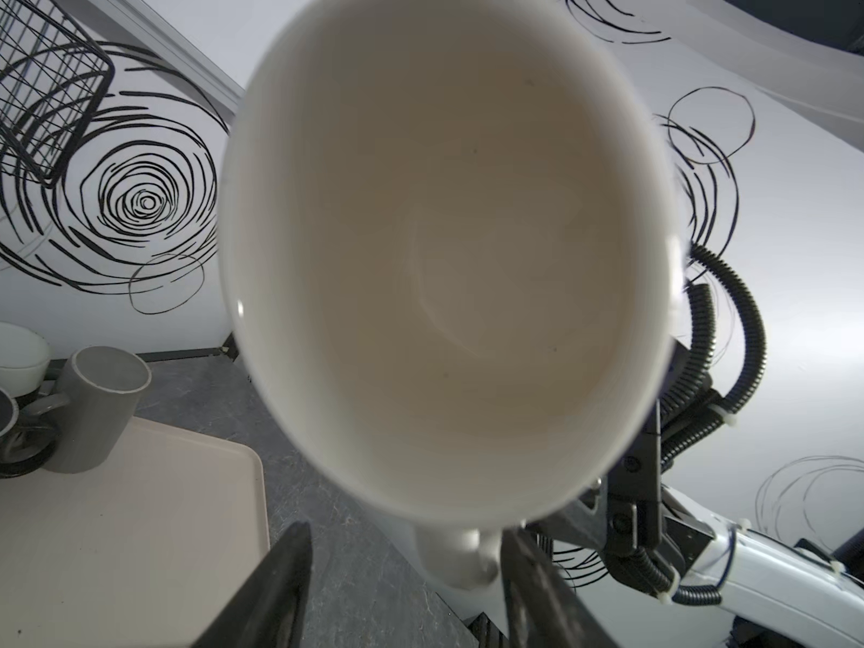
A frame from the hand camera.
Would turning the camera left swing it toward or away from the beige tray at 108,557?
toward

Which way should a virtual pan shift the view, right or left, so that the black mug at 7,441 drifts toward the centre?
left

